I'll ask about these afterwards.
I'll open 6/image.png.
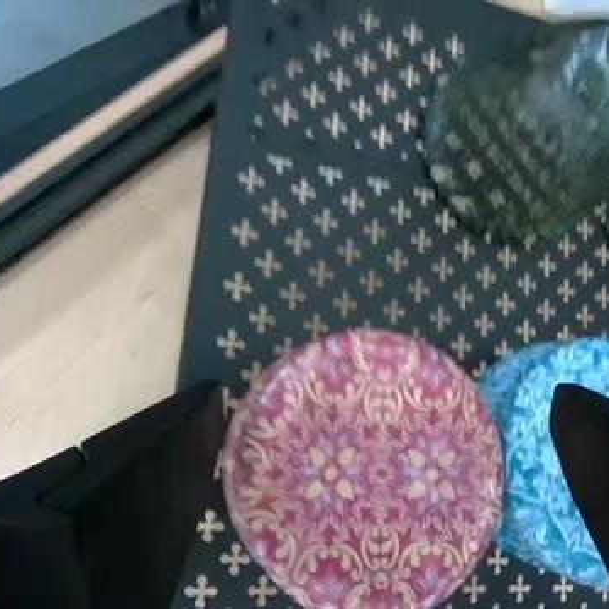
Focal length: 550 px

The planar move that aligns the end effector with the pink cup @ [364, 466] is 0.4cm left and 1.5cm down.
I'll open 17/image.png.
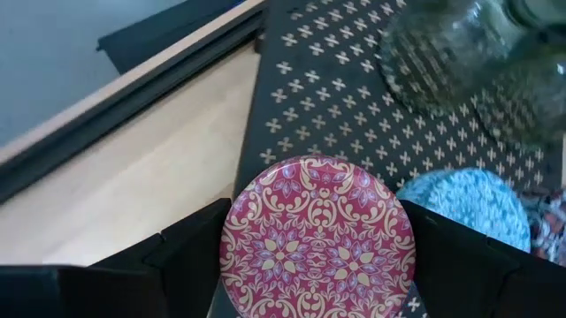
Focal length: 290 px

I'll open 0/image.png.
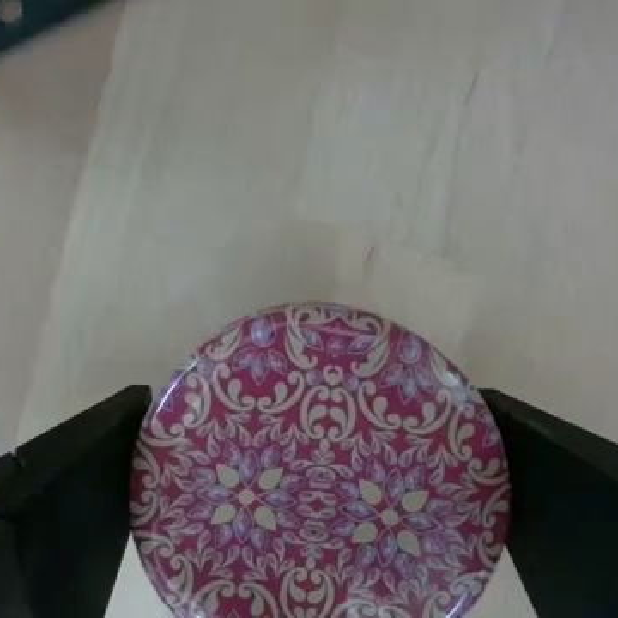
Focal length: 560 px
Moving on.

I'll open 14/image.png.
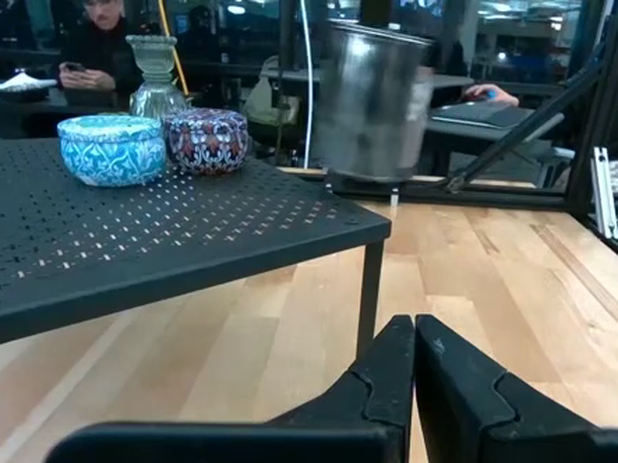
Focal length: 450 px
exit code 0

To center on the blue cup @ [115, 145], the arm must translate left.
